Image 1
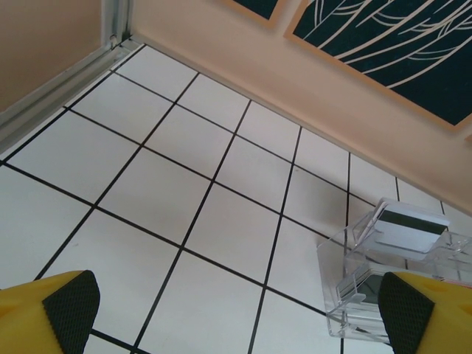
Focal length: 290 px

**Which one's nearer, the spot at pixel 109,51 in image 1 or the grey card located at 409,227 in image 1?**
The grey card located at 409,227 in image 1

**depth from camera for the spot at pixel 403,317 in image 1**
82 mm

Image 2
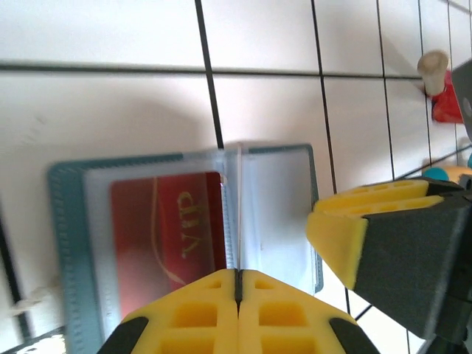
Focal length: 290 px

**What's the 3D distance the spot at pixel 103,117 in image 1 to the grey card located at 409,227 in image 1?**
379 mm

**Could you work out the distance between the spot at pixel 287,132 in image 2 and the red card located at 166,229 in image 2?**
105 mm

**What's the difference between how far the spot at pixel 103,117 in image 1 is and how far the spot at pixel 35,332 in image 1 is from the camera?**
301 mm

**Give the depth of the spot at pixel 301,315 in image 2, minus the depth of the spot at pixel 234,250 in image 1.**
-261 mm

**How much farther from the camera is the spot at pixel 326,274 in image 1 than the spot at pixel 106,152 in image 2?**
231 mm

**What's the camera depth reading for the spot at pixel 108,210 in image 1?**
302 mm

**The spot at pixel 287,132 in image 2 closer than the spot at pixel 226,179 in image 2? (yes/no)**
No

